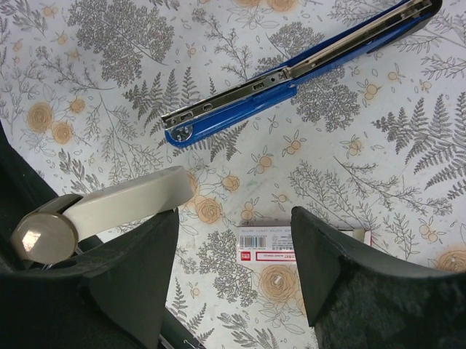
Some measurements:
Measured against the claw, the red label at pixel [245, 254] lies right.
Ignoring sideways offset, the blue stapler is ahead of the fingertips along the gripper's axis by 0.151 metres.
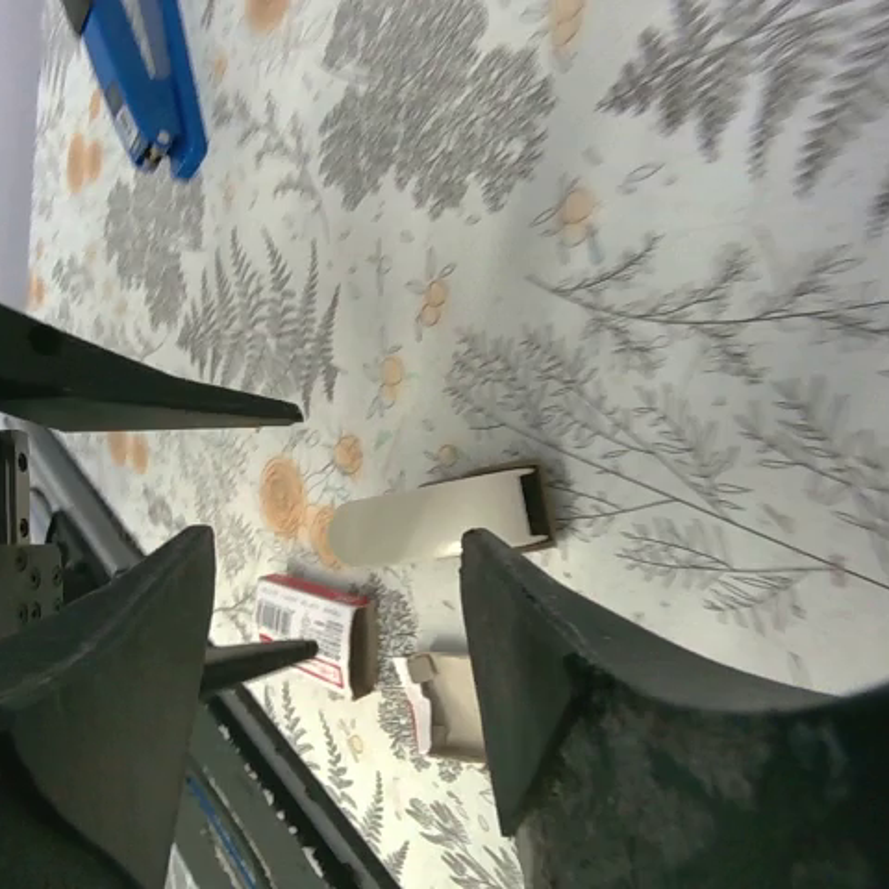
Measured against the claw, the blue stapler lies left.
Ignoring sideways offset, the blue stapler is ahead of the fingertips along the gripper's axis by 0.338 metres.
